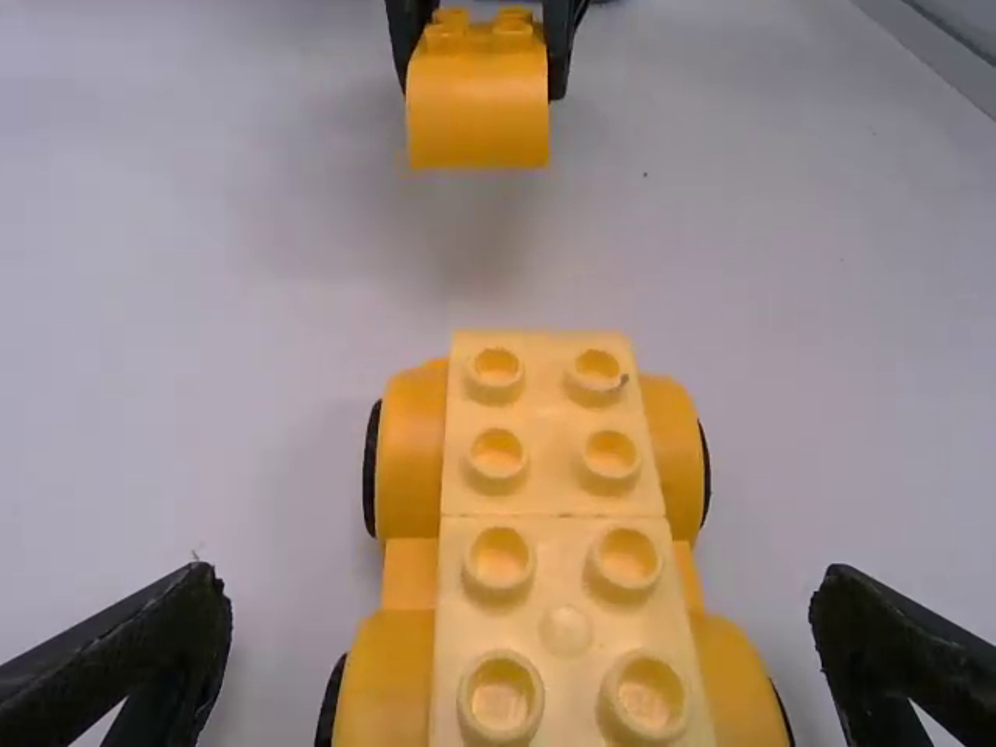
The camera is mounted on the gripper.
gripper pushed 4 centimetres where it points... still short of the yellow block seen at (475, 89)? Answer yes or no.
Yes.
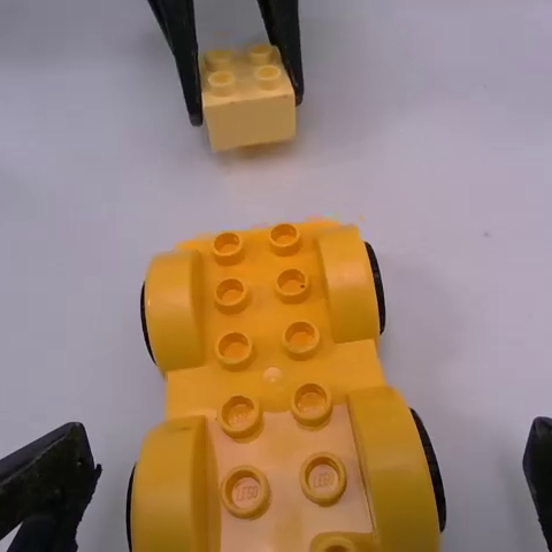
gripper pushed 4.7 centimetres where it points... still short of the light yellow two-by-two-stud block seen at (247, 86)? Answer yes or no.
Yes.
